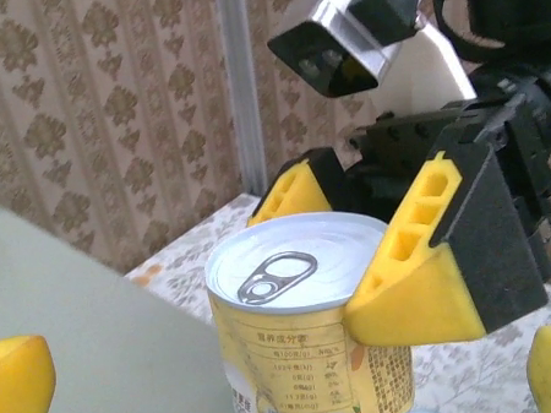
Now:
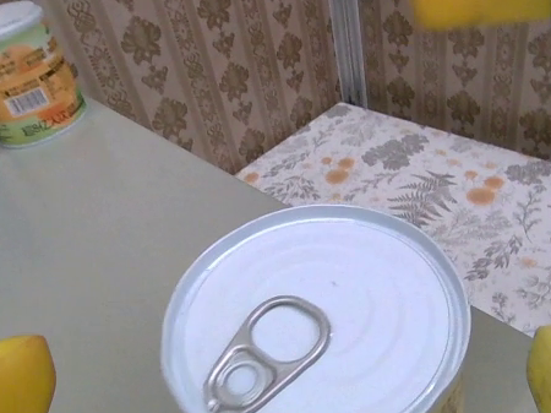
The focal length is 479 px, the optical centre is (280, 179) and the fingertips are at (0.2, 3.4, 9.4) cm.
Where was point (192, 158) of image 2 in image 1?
[95, 264]
